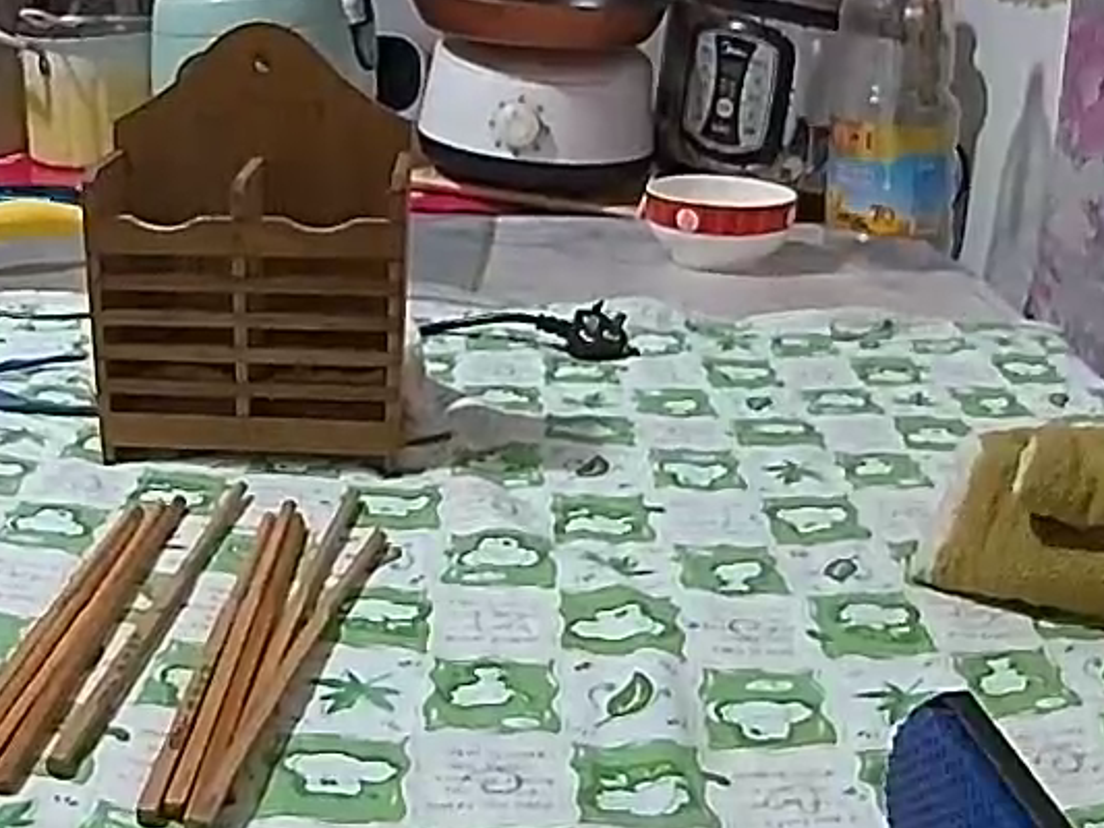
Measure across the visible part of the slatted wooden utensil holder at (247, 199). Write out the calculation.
Physical size ≈ 14.4 cm
Opposite edges: (85, 241), (406, 246)
Size in pixels = √((406 - 85)² + (246 - 241)²) = 321 px
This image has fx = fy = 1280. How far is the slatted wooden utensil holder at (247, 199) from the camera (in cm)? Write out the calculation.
Depth = focal length × physical size / size in pixels = 1280 × 14.4 / 321 = 57.4 cm
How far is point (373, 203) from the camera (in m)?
0.608
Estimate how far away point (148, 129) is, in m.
0.605
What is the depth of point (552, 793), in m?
0.353
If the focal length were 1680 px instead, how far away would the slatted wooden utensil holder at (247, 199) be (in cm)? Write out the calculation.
Depth = focal length × physical size / size in pixels = 1680 × 14.4 / 321 = 75.4 cm
